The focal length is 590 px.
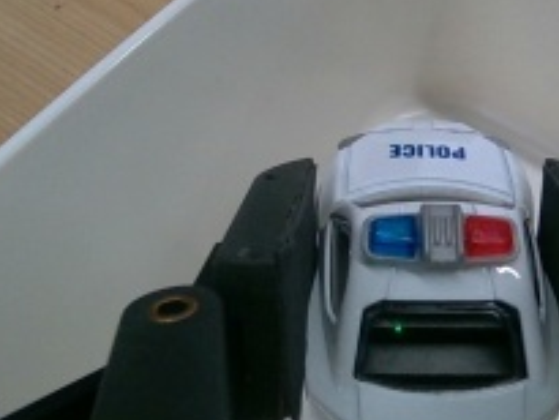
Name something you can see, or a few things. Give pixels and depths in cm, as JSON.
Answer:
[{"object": "white plastic bin", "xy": [143, 105], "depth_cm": 12.7}]

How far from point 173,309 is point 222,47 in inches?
3.07

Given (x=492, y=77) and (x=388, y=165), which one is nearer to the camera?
(x=388, y=165)

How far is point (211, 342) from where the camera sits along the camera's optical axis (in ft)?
0.210

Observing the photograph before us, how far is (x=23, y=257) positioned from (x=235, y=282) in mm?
68

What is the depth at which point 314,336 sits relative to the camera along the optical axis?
0.274 feet

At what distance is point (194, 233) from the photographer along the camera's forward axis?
0.161 meters

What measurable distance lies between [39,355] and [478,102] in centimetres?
14.8

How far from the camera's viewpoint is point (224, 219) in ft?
0.553

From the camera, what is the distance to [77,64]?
0.813ft

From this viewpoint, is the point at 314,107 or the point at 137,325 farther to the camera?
the point at 314,107

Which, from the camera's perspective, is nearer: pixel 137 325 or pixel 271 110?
pixel 137 325

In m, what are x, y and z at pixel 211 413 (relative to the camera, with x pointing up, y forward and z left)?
(-0.018, 0.055, 0.006)

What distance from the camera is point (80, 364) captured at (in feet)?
0.492

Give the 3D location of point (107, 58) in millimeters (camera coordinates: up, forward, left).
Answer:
(29, 118, 32)

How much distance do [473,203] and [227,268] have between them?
0.036 meters

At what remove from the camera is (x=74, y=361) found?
151mm

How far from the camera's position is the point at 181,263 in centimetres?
16.4
